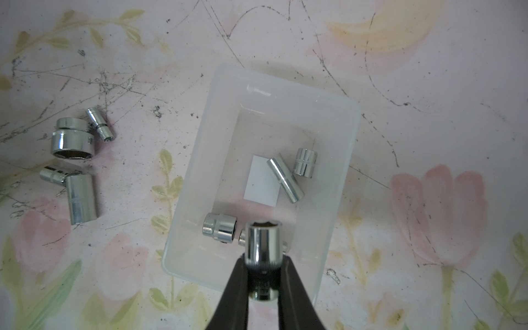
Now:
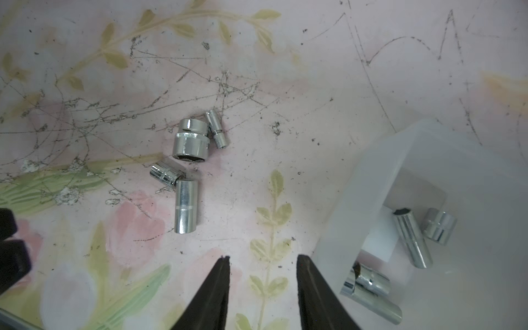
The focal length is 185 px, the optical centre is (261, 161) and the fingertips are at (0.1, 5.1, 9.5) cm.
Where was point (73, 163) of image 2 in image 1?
out of view
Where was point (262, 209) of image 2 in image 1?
[157, 187]
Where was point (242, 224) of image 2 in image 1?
[141, 205]
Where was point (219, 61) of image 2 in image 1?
[96, 64]
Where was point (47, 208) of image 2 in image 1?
out of view
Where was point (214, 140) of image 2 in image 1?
[98, 134]
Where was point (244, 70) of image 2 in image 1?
[120, 66]
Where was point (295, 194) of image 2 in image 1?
[184, 166]
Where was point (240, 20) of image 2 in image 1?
[109, 23]
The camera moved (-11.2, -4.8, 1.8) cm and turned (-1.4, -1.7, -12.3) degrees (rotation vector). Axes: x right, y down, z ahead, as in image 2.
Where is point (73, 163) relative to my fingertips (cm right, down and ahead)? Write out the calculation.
In image 1: out of view, so can't triangulate
Depth by eye: about 19.5 cm
Right of the camera = (x - centre x) * depth / focal length = (73 - 261) * 19.5 / 185 = -19.8 cm
Down from the camera = (y - centre y) * depth / focal length = (163 - 161) * 19.5 / 185 = 0.2 cm
From the fingertips = (right, down, depth) - fingertips = (-19.8, 0.2, 19.5) - (0.1, 5.1, 9.5) = (-19.9, -4.9, 10.0) cm
Would the fingertips close on that exact spot? no
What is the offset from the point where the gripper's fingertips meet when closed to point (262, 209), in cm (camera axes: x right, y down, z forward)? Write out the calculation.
In image 1: (157, 187)
Lens distortion: small
Without the rotation = (157, 187) rotated by (1.4, 1.7, 12.3) degrees = (162, 160)
Parallax in x = 162 - 262 = -100 px
Pixels from centre = 162 - 261 = -99 px
Depth = (focal length * move right - pixels from centre * move ahead) / parallax = (185 * (-11.2) - (-99) * 1.8) / (-100) = (-2072 - (-178.2)) / (-100) = -1893.8 / (-100) = 18.9 cm
Right of the camera: about 0.1 cm
Down from the camera: about 4.6 cm
From the fingertips = (right, down, depth) - fingertips = (0.1, 4.6, 18.9) - (0.1, 5.1, 9.5) = (0.0, -0.5, 9.4) cm
Would the fingertips close on that exact spot? no
